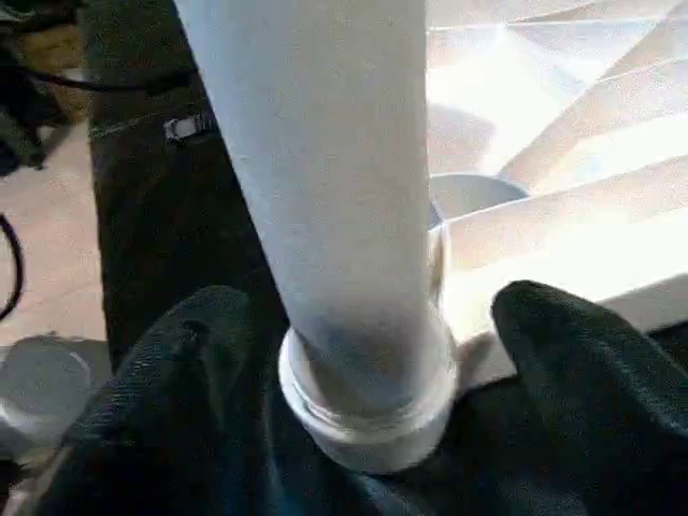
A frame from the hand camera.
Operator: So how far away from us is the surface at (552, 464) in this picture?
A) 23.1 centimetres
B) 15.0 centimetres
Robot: B) 15.0 centimetres
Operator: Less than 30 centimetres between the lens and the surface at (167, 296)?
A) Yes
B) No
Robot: A) Yes
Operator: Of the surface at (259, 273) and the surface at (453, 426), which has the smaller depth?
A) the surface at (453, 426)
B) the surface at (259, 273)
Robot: A) the surface at (453, 426)
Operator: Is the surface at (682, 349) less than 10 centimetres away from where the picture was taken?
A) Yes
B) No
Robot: B) No
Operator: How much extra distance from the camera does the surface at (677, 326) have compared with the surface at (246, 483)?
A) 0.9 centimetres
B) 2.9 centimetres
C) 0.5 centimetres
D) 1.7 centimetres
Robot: B) 2.9 centimetres
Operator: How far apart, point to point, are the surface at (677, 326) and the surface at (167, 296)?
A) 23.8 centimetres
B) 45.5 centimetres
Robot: A) 23.8 centimetres
